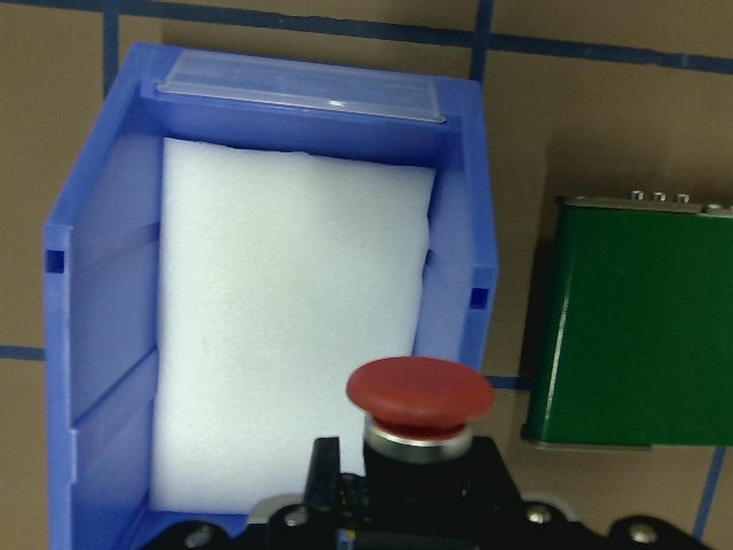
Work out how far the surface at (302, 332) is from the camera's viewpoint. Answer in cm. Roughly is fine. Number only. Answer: 34
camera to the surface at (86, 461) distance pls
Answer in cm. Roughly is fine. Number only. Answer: 27
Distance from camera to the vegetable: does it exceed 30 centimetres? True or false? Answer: not in the image
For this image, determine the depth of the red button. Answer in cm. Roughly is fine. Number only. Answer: 14
